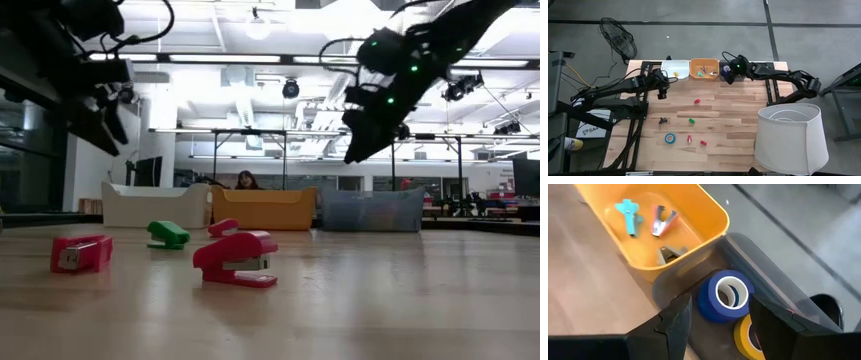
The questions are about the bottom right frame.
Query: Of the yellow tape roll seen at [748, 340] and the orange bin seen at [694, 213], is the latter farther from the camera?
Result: Yes.
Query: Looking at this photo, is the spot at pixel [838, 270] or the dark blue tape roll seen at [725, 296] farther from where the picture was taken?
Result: The spot at pixel [838, 270].
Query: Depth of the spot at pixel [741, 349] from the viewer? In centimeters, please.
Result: 20.5 centimeters.
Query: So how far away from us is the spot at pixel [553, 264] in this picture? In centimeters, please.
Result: 22.3 centimeters.
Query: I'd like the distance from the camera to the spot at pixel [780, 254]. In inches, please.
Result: 54.2 inches.
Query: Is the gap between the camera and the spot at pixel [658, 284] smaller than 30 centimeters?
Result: Yes.
